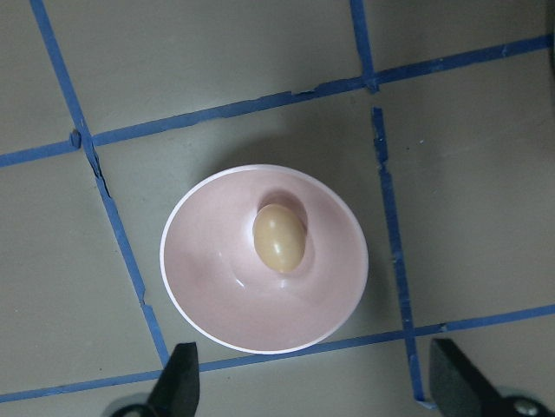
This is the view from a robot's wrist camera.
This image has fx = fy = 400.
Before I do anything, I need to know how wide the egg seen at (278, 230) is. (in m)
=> 0.041
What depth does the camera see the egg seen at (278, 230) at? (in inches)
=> 12.4
